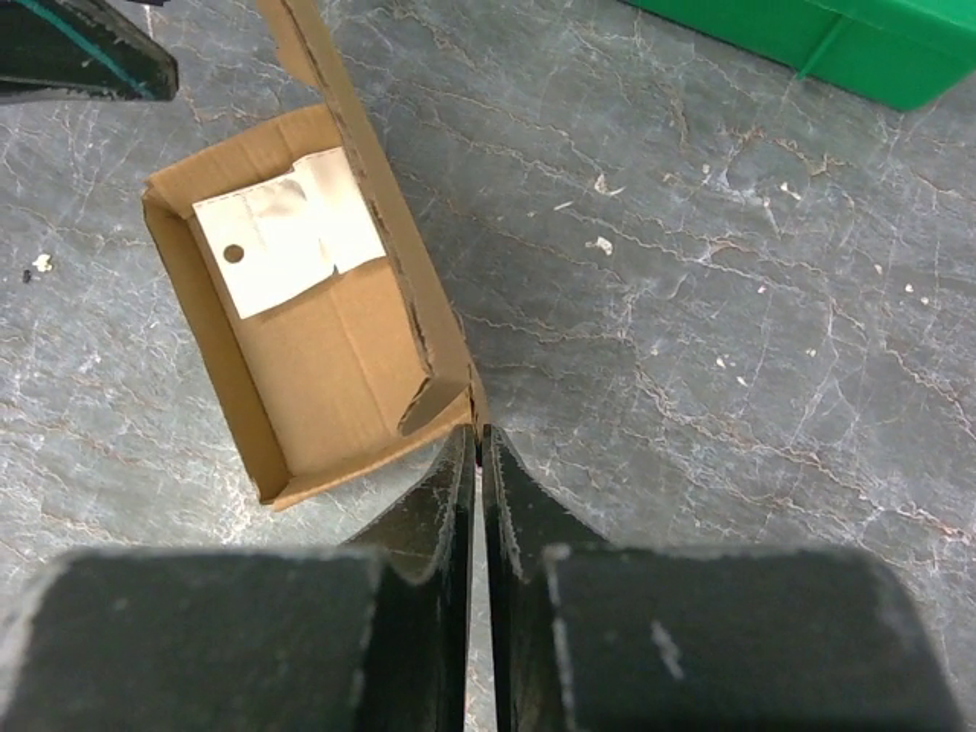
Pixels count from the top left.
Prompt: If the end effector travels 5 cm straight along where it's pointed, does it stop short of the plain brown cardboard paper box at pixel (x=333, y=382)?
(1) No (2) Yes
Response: (2)

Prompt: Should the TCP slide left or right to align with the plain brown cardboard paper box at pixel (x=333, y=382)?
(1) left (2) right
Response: (1)

